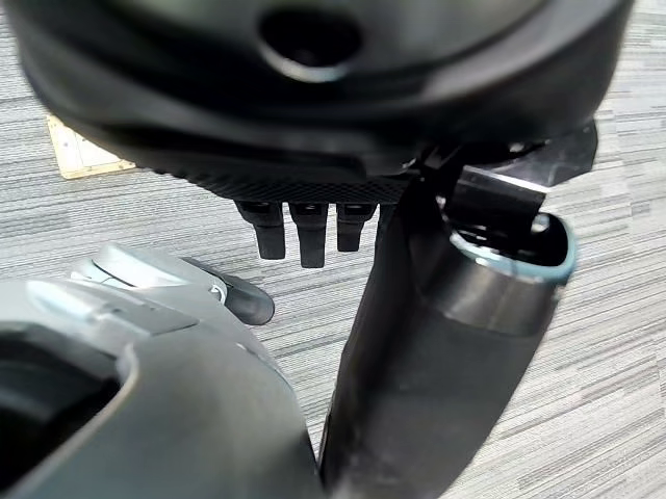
Comparing the point at 632,115 and the point at 32,386, the more distant object is the point at 632,115.
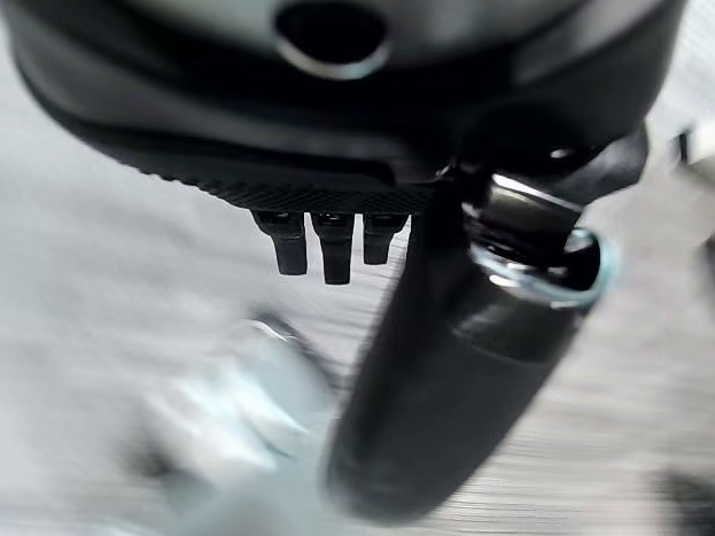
Comparing the point at 391,417 and the point at 548,347, the more distant object is the point at 391,417.
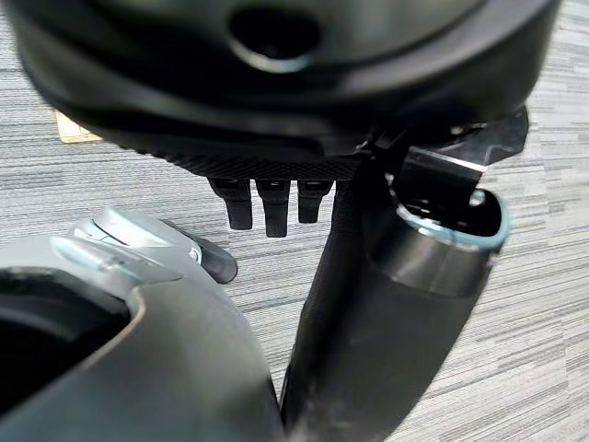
Comparing the point at 414,296 and the point at 167,182, the more distant object is the point at 167,182.
